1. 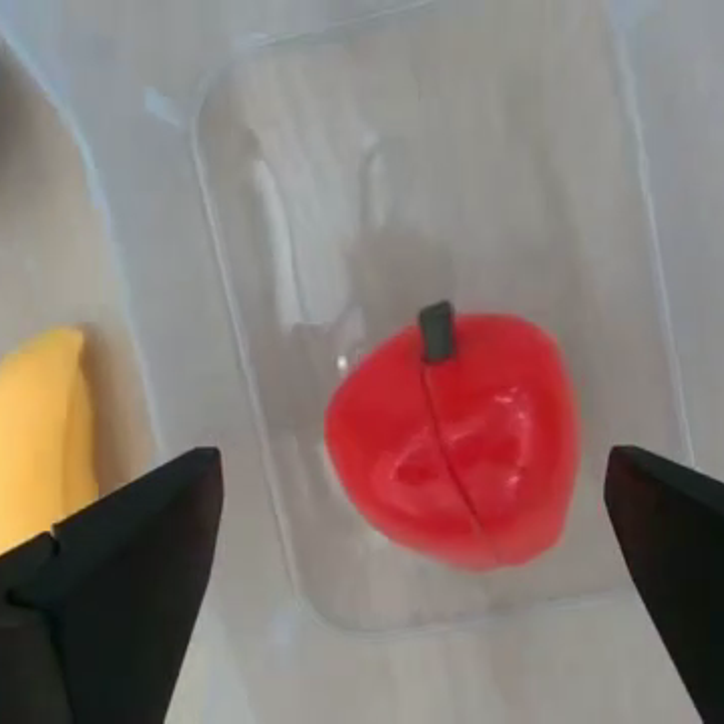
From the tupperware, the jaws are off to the right as seen in the photo.
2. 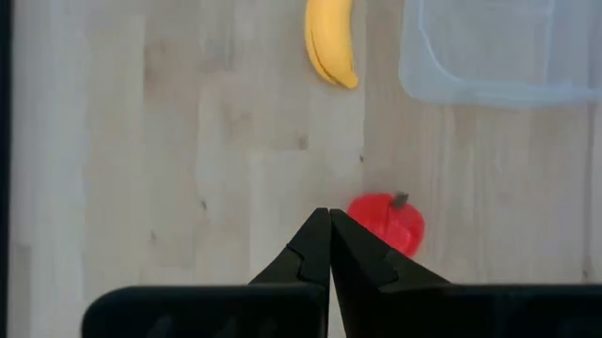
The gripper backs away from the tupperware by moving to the left.
